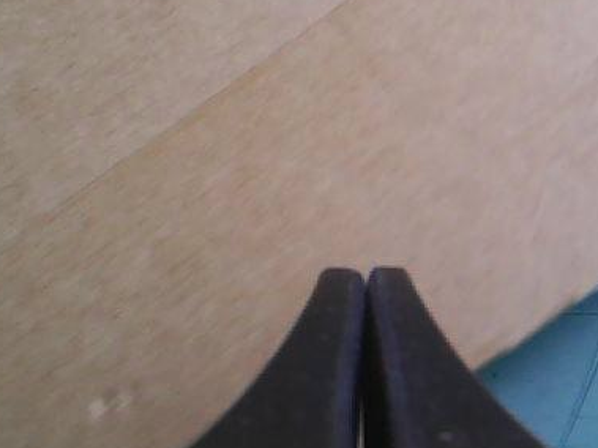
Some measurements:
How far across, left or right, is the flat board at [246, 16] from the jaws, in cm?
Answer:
3.9 left
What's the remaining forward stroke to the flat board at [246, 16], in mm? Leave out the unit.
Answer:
158
